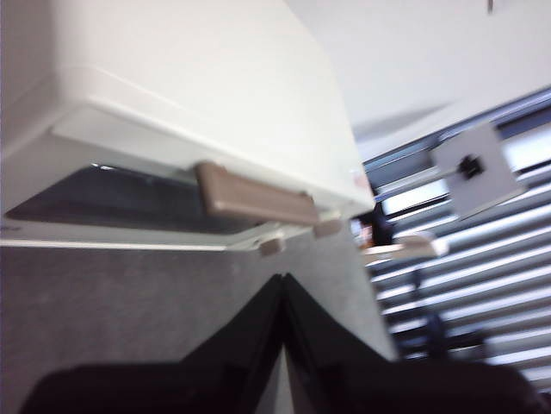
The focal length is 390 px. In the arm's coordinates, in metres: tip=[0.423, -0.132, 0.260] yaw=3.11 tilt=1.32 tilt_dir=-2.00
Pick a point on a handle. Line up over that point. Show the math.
Handle: pixel (256, 195)
Going straight down, the gripper lands at: (186, 334)
Offset right in the image ≈ 0.043 m
Offset up in the image ≈ 0.109 m
Image right, in the arm's axes = (cos(yaw), sin(yaw)) = (cos(3.11), sin(3.11)) = (-1.000, 0.032)
Image up, in the arm's axes = (-sin(yaw), cos(yaw)) = (-0.032, -1.000)
Move = offset right * image right + offset up * image up = 0.043 * (-1.000, 0.032) + 0.109 * (-0.032, -1.000) = (-0.046, -0.108) m
Goal = tip + move = (0.423, -0.132) + (-0.046, -0.108) = (0.377, -0.240) m
Distance to move = sqrt((-0.046)^2 + (-0.108)^2) = 0.117 m
Lined up before the move (within 0.02 m)? 0.117 >= 0.02, so no
